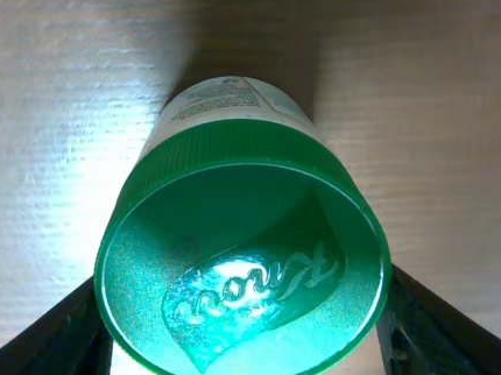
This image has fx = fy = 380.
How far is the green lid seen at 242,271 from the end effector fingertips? Approximately 2.0 centimetres
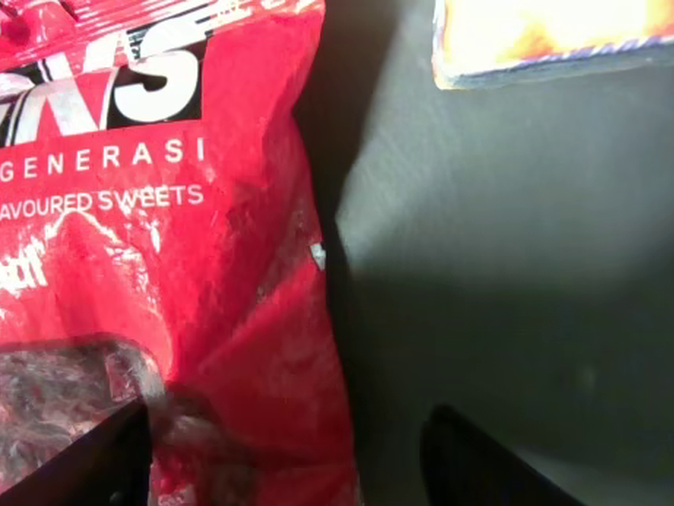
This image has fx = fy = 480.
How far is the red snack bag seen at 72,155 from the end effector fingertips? Approximately 6.5 centimetres
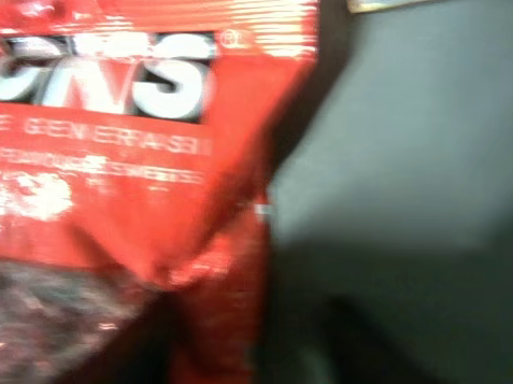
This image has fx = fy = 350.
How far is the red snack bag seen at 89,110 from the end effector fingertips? Approximately 6.7 centimetres
